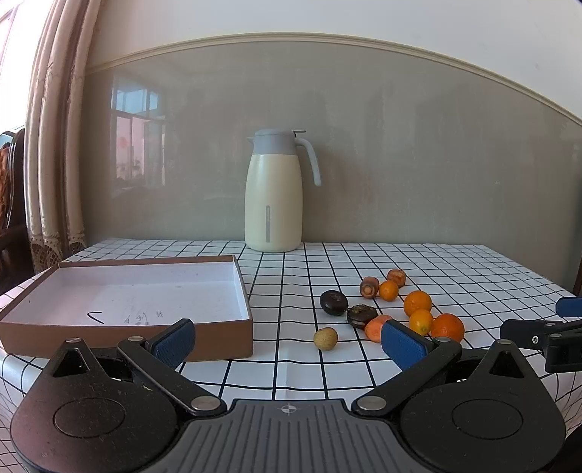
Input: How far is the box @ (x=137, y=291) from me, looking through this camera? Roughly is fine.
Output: That's 16 in.
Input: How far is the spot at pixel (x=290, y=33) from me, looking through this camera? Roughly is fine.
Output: That's 24 in.
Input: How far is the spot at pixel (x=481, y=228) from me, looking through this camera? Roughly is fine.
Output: That's 29 in.
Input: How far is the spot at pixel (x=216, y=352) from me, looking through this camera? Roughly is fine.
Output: That's 10 in.
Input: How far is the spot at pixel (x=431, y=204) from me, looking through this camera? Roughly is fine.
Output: That's 28 in.
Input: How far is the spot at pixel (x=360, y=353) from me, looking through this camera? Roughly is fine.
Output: That's 11 in.
